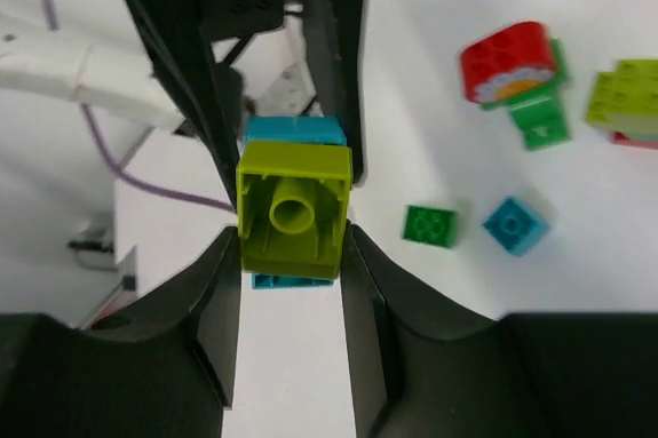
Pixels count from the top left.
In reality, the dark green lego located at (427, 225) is 1.2 inches wide.
